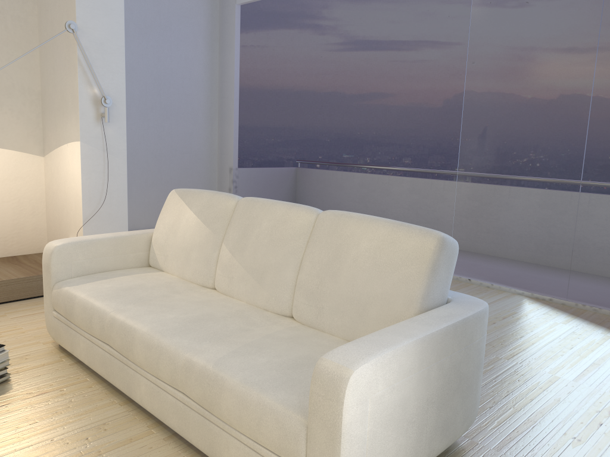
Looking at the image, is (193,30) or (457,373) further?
(193,30)

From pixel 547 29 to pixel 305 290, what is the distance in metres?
3.02

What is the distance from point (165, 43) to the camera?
6132 millimetres

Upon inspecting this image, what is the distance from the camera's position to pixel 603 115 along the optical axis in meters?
3.72

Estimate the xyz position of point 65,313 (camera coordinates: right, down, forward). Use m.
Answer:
(-1.21, 0.43, 2.66)

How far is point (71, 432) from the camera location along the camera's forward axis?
2046 millimetres

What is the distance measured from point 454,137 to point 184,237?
7.77 m

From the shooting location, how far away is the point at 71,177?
12.8ft

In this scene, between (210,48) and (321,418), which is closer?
(321,418)

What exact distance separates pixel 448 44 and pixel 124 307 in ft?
28.2

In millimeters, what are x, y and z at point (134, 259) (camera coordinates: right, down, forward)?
(-1008, 181, 3119)

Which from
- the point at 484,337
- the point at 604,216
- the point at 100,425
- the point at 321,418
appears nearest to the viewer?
the point at 321,418

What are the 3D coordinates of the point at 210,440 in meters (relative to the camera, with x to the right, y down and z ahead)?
(-0.33, 0.74, 1.84)

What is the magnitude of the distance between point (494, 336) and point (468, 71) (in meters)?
2.28

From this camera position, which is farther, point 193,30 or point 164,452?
point 193,30

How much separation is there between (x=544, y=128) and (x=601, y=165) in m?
0.49

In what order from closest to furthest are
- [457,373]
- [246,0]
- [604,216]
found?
[457,373]
[604,216]
[246,0]

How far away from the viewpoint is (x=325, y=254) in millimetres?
2215

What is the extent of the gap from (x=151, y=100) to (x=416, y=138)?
5.27 meters

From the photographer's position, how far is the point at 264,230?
2499 mm

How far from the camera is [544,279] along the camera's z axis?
13.5 ft

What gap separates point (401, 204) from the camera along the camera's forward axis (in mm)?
6296

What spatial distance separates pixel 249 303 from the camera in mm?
2486
